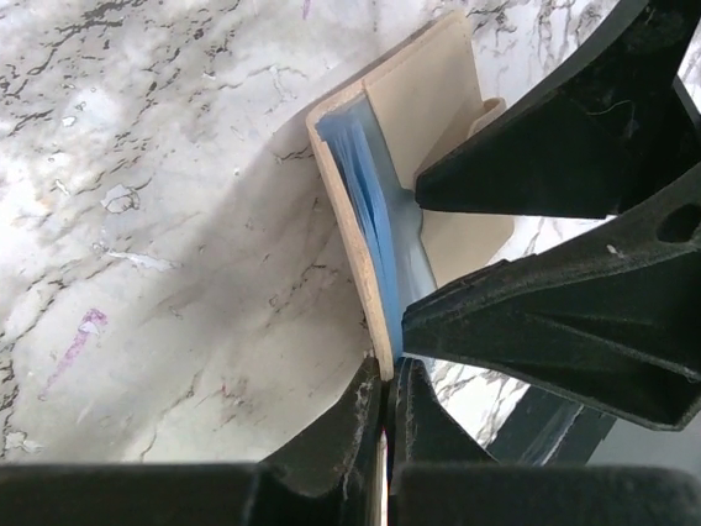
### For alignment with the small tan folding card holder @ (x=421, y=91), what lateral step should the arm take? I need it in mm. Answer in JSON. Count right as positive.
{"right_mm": 8}

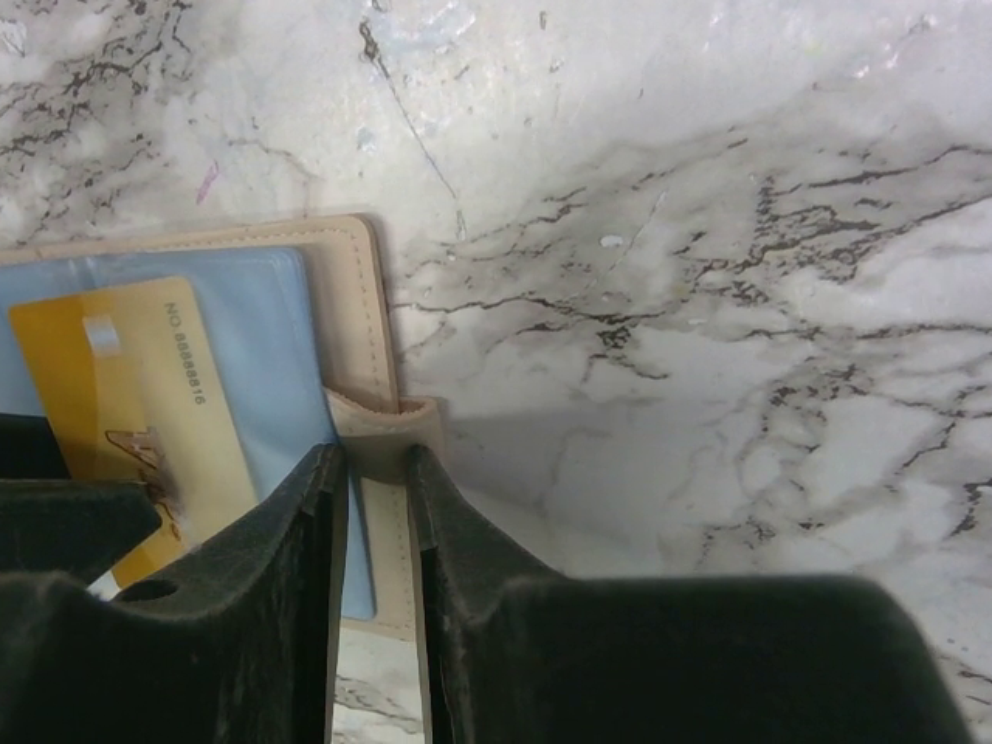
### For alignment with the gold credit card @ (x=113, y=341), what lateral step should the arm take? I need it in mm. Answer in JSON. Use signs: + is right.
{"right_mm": -63}

